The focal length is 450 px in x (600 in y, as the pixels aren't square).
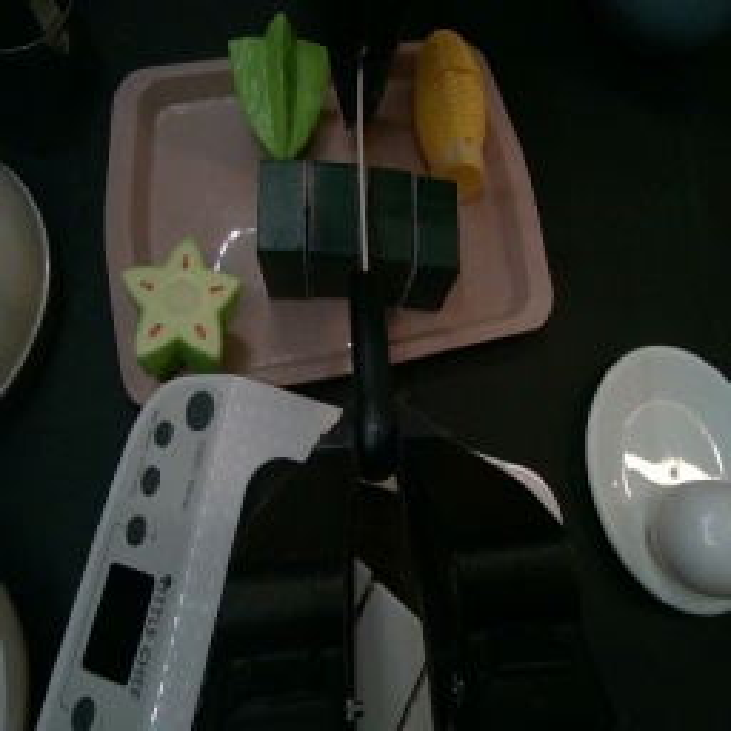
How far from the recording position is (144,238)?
0.773ft

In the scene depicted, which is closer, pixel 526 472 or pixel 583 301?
pixel 526 472

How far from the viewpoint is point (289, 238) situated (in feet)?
0.66

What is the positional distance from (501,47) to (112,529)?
32.3cm

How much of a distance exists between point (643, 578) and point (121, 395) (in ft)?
0.84

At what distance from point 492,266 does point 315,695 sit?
0.22 metres

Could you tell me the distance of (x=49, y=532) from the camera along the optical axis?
0.20 m

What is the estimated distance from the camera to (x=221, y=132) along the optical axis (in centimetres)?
26.3

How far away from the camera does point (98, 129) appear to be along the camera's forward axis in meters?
0.26

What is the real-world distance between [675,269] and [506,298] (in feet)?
0.38

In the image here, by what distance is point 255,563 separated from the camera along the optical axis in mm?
76

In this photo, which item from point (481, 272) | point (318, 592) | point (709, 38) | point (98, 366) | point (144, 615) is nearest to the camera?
point (318, 592)

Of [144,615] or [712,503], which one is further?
[712,503]

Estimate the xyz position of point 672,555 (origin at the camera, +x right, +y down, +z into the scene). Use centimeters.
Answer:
(14.0, 6.2, 19.6)

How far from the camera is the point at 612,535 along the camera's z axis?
20.8 centimetres

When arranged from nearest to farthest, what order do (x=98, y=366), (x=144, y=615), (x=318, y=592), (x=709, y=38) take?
(x=318, y=592) → (x=144, y=615) → (x=98, y=366) → (x=709, y=38)

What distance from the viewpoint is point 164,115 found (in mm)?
262

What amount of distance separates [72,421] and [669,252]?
1.127ft

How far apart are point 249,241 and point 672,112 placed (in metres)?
0.30

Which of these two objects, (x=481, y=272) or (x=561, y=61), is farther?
(x=561, y=61)

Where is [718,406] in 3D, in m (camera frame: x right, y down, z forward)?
(0.192, 0.015, 0.234)

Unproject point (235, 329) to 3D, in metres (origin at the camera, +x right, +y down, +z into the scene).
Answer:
(-0.063, -0.015, 0.229)

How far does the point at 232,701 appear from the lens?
6.9 centimetres
